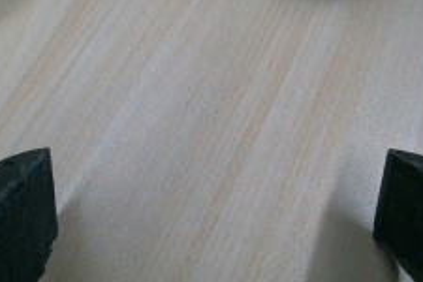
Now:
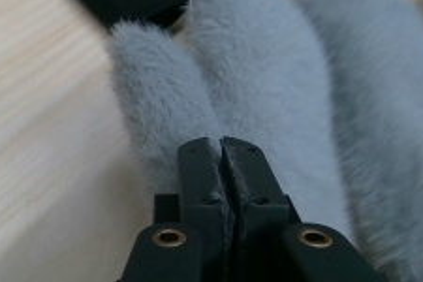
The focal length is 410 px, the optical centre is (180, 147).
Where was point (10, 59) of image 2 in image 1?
out of view
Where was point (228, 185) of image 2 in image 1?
on the gripper
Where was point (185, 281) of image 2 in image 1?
on the gripper
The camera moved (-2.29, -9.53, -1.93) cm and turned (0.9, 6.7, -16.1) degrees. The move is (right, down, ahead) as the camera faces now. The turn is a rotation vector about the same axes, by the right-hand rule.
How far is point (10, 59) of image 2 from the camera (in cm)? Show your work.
In image 1: out of view, so can't triangulate
Depth by eye ≈ 18.0 cm
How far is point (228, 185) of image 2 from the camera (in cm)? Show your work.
In image 1: it moves with the camera, so can't triangulate
Depth by eye ≈ 9.1 cm
